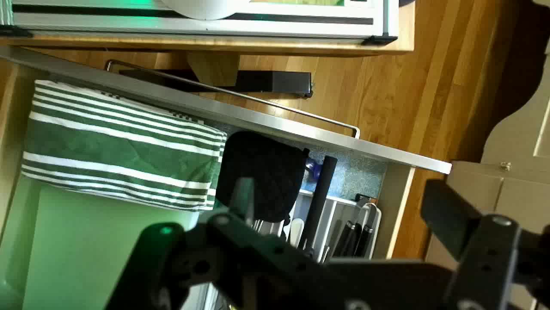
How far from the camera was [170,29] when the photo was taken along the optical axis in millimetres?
456

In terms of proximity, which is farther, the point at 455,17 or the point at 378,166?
the point at 455,17

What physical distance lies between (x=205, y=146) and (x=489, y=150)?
1175 millimetres

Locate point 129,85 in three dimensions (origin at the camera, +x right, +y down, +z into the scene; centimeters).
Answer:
(-25.0, -12.0, 53.5)

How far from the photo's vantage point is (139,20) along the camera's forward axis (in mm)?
454

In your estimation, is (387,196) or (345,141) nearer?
(345,141)

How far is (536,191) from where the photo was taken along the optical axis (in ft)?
3.378

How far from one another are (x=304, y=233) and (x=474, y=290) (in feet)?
2.092

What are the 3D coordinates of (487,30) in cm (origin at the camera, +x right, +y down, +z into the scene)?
(92.0, -54.7, 138.0)

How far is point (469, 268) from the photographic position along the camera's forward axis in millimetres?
84

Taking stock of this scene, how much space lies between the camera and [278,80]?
1.114 m

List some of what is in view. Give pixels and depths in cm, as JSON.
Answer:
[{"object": "open drawer", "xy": [275, 123], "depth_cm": 56.0}]

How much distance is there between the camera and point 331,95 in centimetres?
124.7

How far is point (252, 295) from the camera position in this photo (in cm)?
9.9

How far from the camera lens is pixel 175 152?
583 millimetres

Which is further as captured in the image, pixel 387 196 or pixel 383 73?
pixel 383 73

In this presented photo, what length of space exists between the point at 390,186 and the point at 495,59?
1.101m

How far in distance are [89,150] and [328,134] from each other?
419 mm
